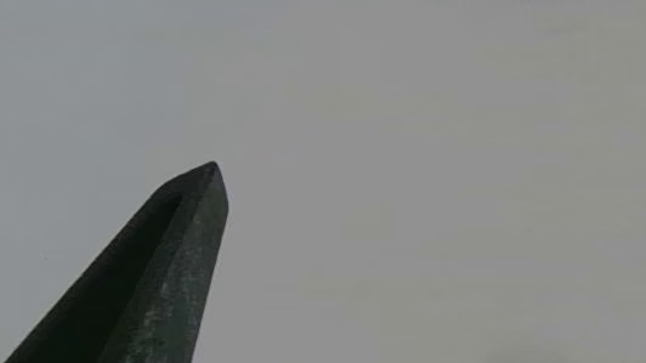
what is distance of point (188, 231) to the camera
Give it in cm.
10.6 cm
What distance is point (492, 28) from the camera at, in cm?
31.2 cm
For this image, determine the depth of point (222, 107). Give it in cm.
30.2 cm
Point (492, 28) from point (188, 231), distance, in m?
0.234 m
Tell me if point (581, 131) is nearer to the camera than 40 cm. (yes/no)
yes
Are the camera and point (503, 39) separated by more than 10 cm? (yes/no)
yes
